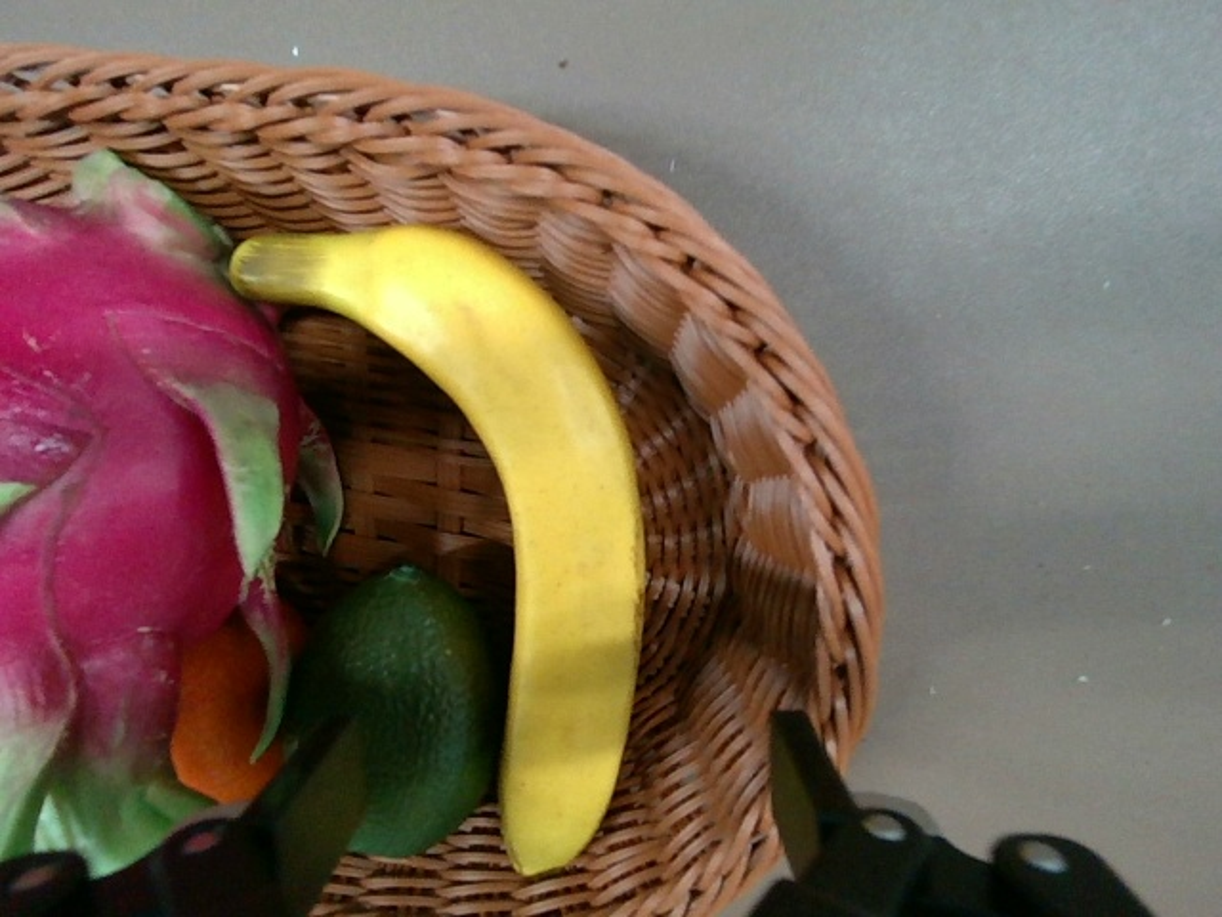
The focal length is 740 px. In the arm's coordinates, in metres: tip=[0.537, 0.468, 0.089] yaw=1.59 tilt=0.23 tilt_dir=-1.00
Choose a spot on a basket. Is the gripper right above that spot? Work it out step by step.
Basket: at (766, 480)
Spot straight below the gripper: (596, 661)
Error right in the picture ≈ 0.042 m
Error up in the picture ≈ 0.047 m
Picture right, in the arm's axes = (cos(yaw), sin(yaw)) = (cos(1.59), sin(1.59)) = (-0.019, 1.000)
Picture up, in the arm's axes = (-sin(yaw), cos(yaw)) = (-1.000, -0.019)
Move = error right × picture right + error up × picture up = 0.042 × (-0.019, 1.000) + 0.047 × (-1.000, -0.019) = (-0.048, 0.041) m
Goal = tip + move = (0.537, 0.468) + (-0.048, 0.041) = (0.489, 0.509) m
Length of the move = √((-0.048)² + 0.041²) = 0.063 m
Lined up (within 0.02 m)? 0.063 ≥ 0.02, so no
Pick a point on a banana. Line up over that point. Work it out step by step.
Banana: at (554, 533)
Spot straight below the gripper: (596, 661)
Error right in the picture ≈ -0.010 m
Error up in the picture ≈ 0.035 m
Picture right, in the arm's axes = (cos(yaw), sin(yaw)) = (cos(1.59), sin(1.59)) = (-0.019, 1.000)
Picture up, in the arm's axes = (-sin(yaw), cos(yaw)) = (-1.000, -0.019)
Move = error right × picture right + error up × picture up = -0.010 × (-0.019, 1.000) + 0.035 × (-1.000, -0.019) = (-0.035, -0.011) m
Goal = tip + move = (0.537, 0.468) + (-0.035, -0.011) = (0.502, 0.457) m
Length of the move = √((-0.035)² + (-0.011)²) = 0.037 m
Lined up to begin with (within 0.02 m)? 0.037 ≥ 0.02, so no
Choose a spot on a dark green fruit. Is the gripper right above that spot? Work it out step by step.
Dark green fruit: at (401, 707)
Spot straight below the gripper: (596, 661)
Error right in the picture ≈ -0.052 m
Error up in the picture ≈ -0.013 m
Picture right, in the arm's axes = (cos(yaw), sin(yaw)) = (cos(1.59), sin(1.59)) = (-0.019, 1.000)
Picture up, in the arm's axes = (-sin(yaw), cos(yaw)) = (-1.000, -0.019)
Move = error right × picture right + error up × picture up = -0.052 × (-0.019, 1.000) + (-0.013) × (-1.000, -0.019) = (0.014, -0.052) m
Goal = tip + move = (0.537, 0.468) + (0.014, -0.052) = (0.551, 0.416) m
Length of the move = √(0.014² + (-0.052)²) = 0.054 m
Lined up (within 0.02 m)? 0.054 ≥ 0.02, so no
